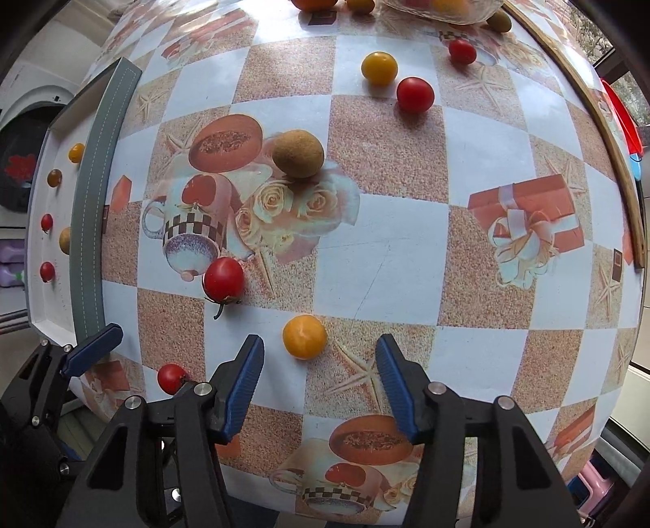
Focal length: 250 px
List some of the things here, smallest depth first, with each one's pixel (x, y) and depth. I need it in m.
- blue plastic object: [237, 402], 0.078 m
- red cherry tomato: [414, 94], 0.096 m
- brown round fruit: [298, 154], 0.103 m
- orange fruit: [304, 337], 0.112 m
- red cherry tomato: [223, 281], 0.116 m
- brown round fruit: [229, 143], 0.129 m

